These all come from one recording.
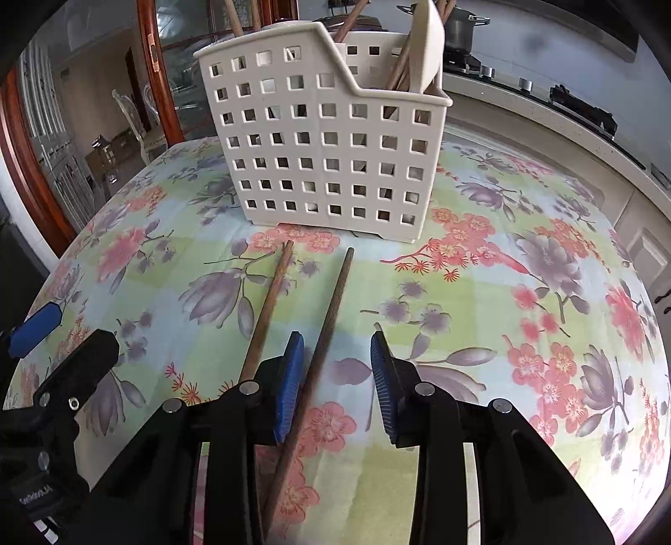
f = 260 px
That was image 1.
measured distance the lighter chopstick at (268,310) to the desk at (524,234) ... 229 mm
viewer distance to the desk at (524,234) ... 194 mm
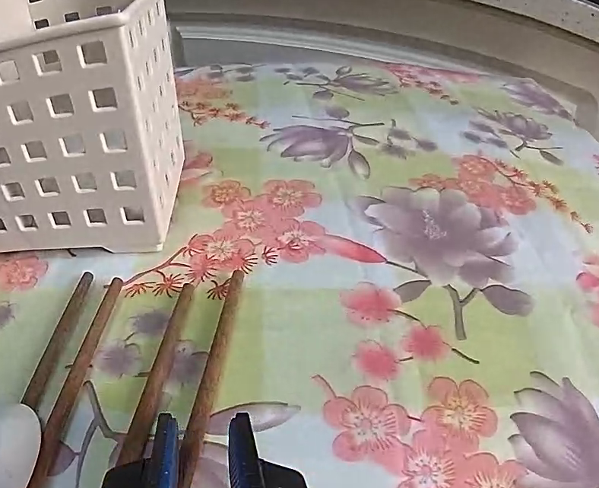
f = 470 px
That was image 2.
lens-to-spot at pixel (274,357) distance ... 167 mm
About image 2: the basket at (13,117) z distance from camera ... 151 mm
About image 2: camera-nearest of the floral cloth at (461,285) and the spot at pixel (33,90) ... the spot at pixel (33,90)
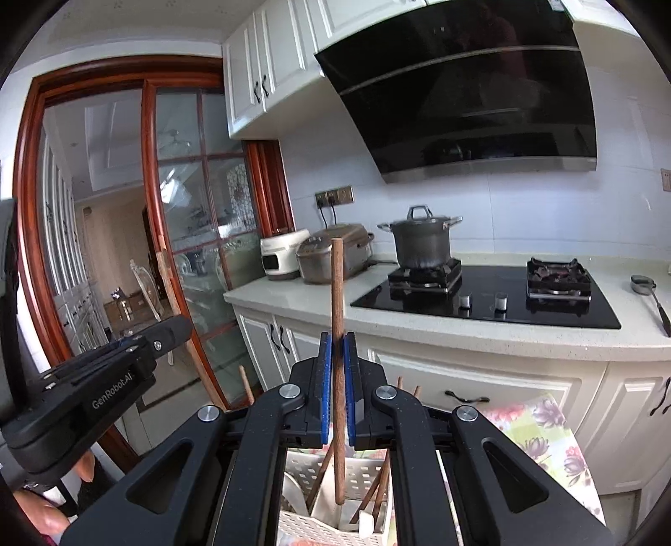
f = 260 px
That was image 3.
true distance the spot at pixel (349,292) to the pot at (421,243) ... 317 mm
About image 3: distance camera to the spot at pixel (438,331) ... 562 mm
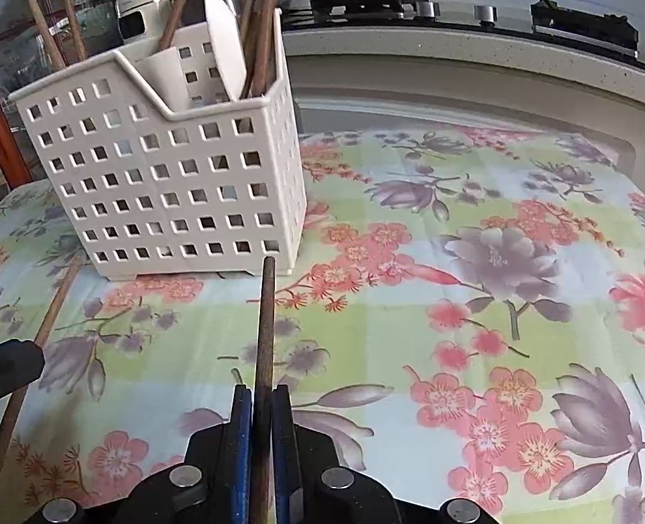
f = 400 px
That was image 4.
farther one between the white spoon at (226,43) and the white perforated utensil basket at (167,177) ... the white perforated utensil basket
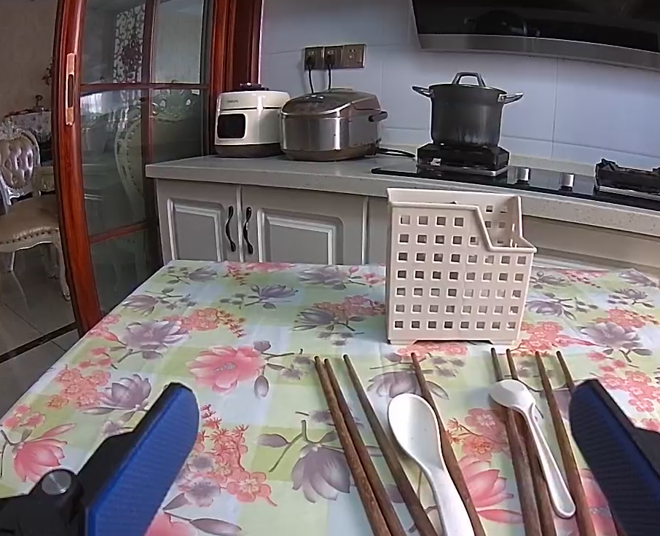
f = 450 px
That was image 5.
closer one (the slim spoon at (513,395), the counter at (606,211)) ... the slim spoon
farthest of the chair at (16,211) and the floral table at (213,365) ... the chair
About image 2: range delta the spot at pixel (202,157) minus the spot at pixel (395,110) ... -63 mm
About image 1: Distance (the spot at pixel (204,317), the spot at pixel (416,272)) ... 146 mm
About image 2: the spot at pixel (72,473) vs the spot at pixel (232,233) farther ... the spot at pixel (232,233)
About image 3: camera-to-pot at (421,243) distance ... 773 mm
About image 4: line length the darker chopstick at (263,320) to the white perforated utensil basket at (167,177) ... 103 mm
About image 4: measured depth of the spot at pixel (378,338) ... 198 mm
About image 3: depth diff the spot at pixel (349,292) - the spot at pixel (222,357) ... -489 mm
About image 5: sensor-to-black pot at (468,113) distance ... 1042 mm
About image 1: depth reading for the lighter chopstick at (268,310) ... 154 mm
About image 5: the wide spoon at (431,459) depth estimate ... 278 mm
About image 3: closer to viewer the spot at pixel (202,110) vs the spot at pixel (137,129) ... the spot at pixel (202,110)
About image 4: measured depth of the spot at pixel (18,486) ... 133 mm
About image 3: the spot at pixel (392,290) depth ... 865 mm
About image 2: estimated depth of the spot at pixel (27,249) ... 195 mm
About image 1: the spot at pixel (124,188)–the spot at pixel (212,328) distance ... 394 mm
